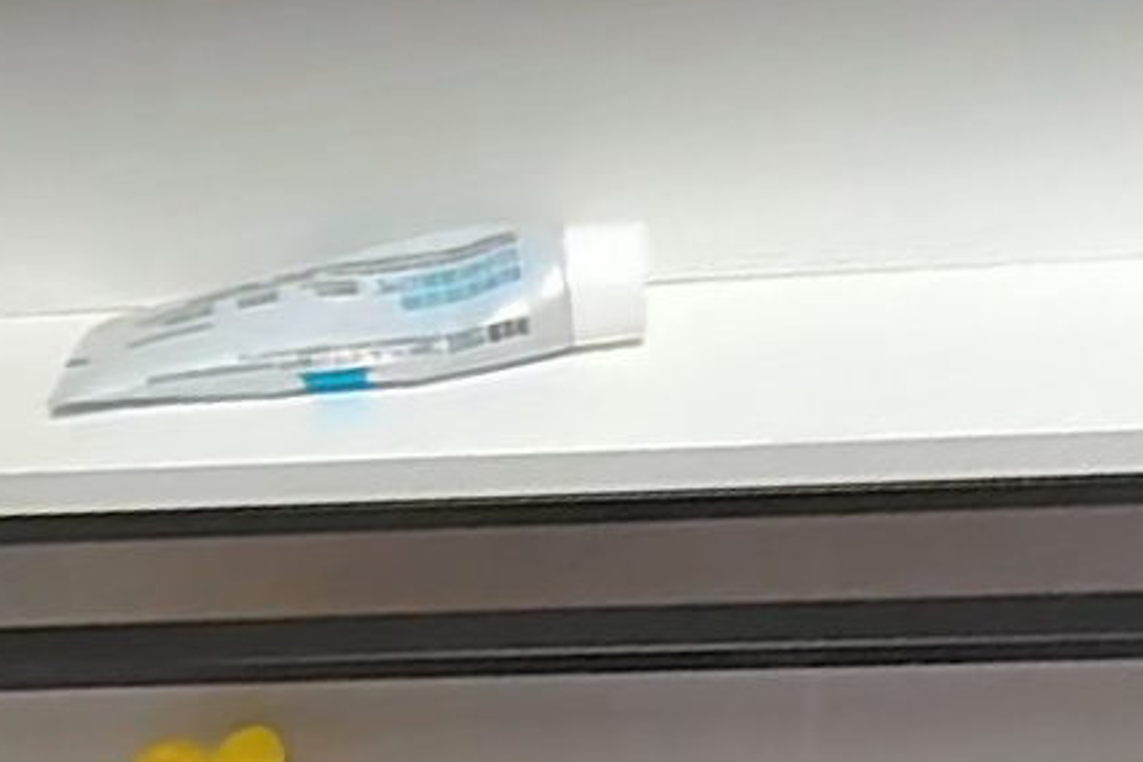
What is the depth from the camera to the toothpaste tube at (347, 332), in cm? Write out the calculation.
Edges: (56, 387), (649, 269)
Real span parallel to the image plane ≈ 16.9 cm
Span in the image = √((649 - 56)² + (387 - 269)²) = 605 px
Focal length ≈ 1650 px
Depth = focal length × real span / span in the image = 1650 × 16.9 / 605 = 46.1 cm
